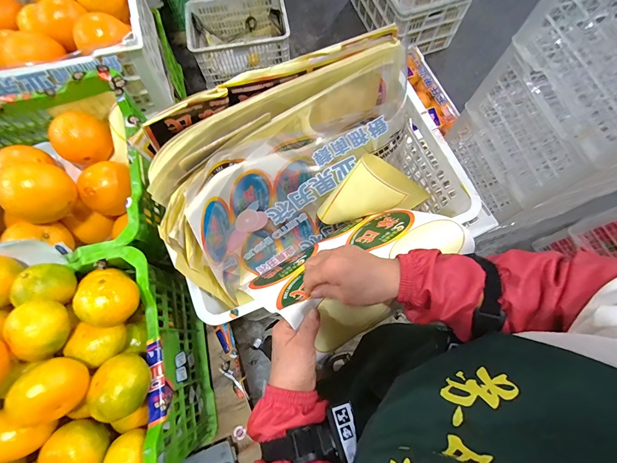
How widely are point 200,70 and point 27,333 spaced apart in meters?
1.65

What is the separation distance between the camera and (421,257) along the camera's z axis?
350mm

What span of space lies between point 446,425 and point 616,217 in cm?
127.4

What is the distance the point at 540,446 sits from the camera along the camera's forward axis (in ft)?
0.64

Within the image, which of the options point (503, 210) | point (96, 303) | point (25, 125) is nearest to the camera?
point (96, 303)

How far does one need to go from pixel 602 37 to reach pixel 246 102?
2.233 feet

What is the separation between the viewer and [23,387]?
0.31 metres

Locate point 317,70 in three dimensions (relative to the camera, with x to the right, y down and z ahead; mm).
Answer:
(14, -266, 500)

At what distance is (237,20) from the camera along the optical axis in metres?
1.76

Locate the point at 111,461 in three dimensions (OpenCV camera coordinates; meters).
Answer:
(-0.224, 0.262, 0.346)

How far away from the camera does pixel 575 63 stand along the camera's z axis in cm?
59.7

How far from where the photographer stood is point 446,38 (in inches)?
72.10

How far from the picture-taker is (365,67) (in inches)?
19.41

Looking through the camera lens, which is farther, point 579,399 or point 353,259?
point 353,259

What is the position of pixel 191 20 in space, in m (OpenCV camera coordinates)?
(-0.607, -1.094, 1.571)

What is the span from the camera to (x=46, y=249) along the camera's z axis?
16.52 inches

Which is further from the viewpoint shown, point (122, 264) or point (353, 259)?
point (122, 264)

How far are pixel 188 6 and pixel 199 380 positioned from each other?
183.9cm

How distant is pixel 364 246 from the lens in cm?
48.3

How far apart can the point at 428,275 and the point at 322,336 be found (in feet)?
0.55

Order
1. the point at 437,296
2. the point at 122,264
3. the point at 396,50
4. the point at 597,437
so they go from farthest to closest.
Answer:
1. the point at 396,50
2. the point at 122,264
3. the point at 437,296
4. the point at 597,437

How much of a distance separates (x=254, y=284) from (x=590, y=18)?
33.08 inches

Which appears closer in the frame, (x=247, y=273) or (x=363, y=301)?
(x=363, y=301)
